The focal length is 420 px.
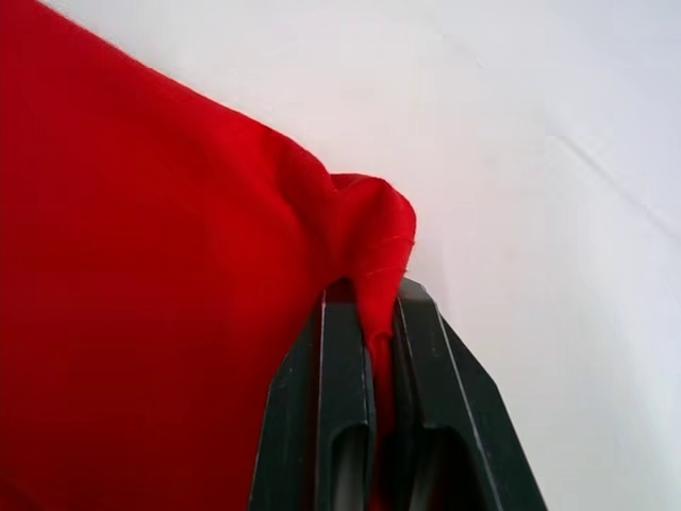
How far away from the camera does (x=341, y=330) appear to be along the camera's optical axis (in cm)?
6.5

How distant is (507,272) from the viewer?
0.128 meters

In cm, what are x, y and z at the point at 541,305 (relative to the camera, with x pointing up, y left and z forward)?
(-1.6, -6.0, 12.6)

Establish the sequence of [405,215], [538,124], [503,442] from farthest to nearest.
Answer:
[538,124] → [405,215] → [503,442]

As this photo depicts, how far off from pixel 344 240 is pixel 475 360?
0.133ft

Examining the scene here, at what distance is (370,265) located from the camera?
78 mm

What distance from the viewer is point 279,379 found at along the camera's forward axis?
62 mm

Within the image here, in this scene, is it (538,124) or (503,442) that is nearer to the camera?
(503,442)

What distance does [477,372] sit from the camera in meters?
0.062

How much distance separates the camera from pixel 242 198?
0.358 feet

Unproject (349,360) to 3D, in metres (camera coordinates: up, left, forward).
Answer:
(-0.016, -0.001, 0.061)

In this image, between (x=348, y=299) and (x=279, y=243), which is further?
(x=279, y=243)

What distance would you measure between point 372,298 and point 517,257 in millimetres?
81

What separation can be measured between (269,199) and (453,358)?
65 mm

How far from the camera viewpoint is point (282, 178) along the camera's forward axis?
0.110 m

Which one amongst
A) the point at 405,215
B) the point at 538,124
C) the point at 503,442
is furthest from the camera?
the point at 538,124

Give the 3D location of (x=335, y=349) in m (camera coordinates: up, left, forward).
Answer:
(-0.014, 0.001, 0.062)

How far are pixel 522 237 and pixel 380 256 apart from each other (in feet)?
0.257

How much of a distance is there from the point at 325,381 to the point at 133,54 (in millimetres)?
122

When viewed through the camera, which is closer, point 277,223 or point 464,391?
point 464,391

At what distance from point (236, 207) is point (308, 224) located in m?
0.020

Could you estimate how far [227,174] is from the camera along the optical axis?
0.363 feet

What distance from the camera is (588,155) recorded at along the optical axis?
0.551 feet
